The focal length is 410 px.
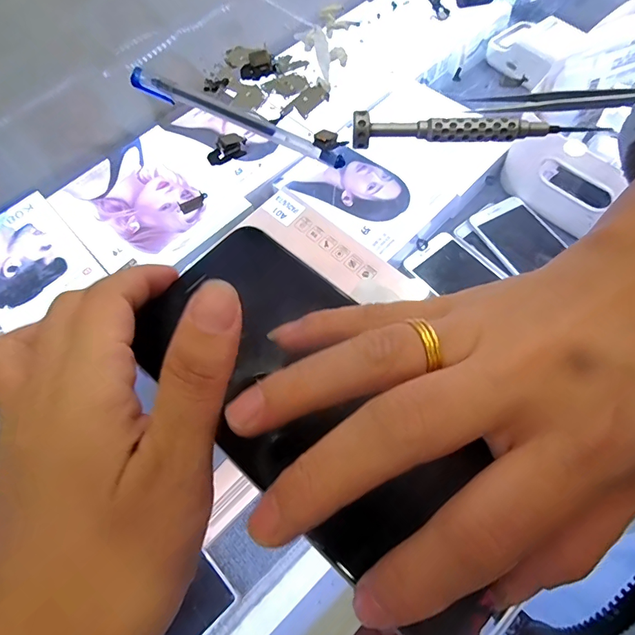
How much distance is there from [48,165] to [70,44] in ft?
1.103

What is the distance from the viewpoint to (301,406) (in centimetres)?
11.2

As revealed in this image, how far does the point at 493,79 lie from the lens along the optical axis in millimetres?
638

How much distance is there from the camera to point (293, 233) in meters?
0.446

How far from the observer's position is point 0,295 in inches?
17.65

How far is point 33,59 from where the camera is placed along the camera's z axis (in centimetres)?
69.1

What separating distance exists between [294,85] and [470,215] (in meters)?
0.357

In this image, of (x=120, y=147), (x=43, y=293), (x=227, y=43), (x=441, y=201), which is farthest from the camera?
(x=227, y=43)

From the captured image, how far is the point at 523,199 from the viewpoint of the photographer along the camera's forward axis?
0.514 meters

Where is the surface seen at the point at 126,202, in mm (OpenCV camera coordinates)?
(-236, -142, 512)

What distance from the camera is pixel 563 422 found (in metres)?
0.102

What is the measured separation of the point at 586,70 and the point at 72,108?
64.1 cm

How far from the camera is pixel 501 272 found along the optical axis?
48.3 cm

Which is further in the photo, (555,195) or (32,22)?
(32,22)

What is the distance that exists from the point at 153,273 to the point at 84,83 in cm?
60.6

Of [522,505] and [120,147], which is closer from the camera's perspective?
[522,505]

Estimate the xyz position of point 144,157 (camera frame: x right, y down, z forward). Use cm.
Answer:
(-22.5, -20.9, 54.1)

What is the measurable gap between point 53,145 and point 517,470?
652mm

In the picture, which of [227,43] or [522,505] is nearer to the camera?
[522,505]

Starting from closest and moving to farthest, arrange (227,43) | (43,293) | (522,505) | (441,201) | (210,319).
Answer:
(522,505)
(210,319)
(43,293)
(441,201)
(227,43)

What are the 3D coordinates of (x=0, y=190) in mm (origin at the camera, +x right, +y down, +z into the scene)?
(-395, -159, 516)

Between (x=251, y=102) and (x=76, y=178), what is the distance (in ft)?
1.315

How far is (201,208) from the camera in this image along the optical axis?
498 mm
